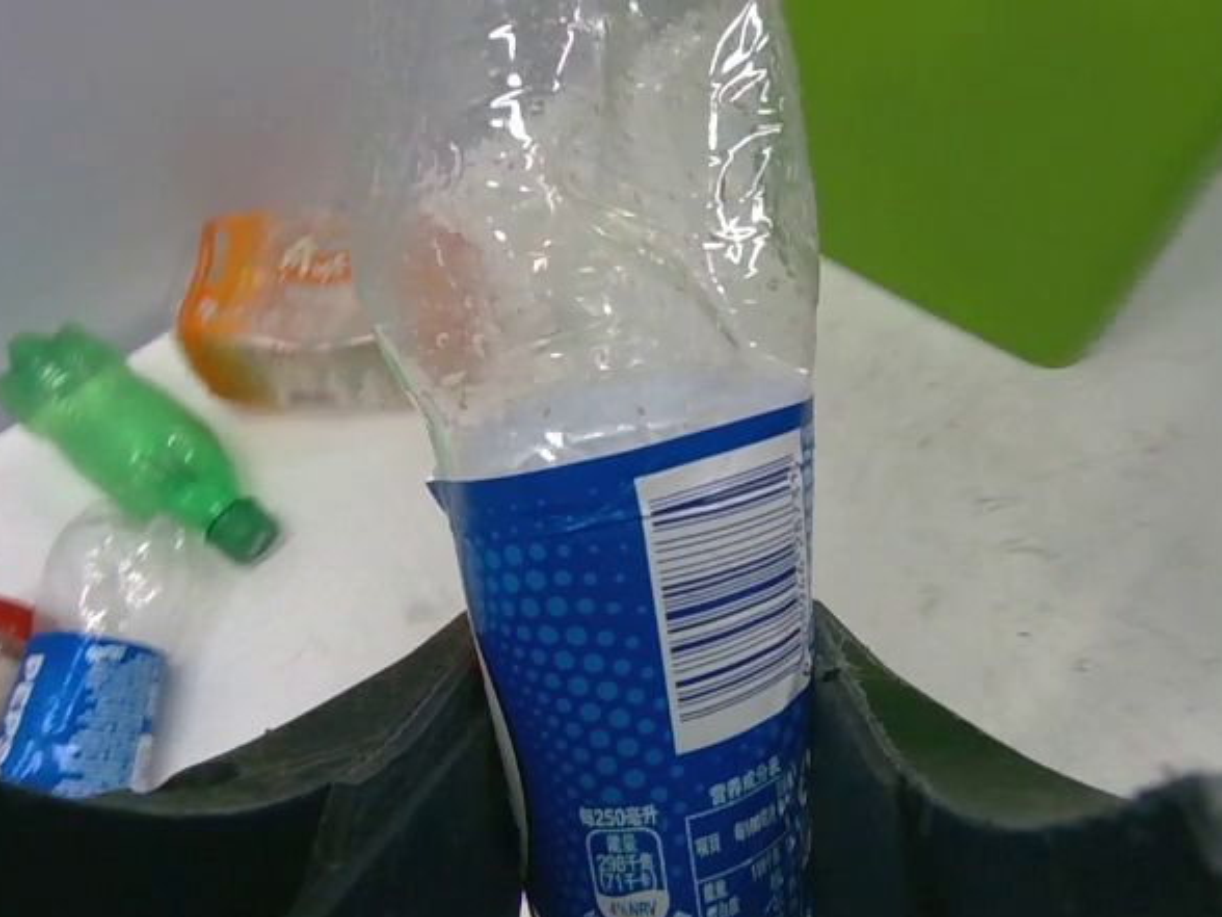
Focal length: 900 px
Q: Grasp planning: width of the green bottle seen at column 127, row 435?
A: 56 mm
Q: How far is it from the blue label seen at column 80, row 718 over to the green bottle seen at column 127, row 435?
A: 146 mm
Q: how long the green bottle seen at column 127, row 435 in real life
A: 166 mm
Q: Estimate depth: the blue label seen at column 80, row 718.
A: 384 mm
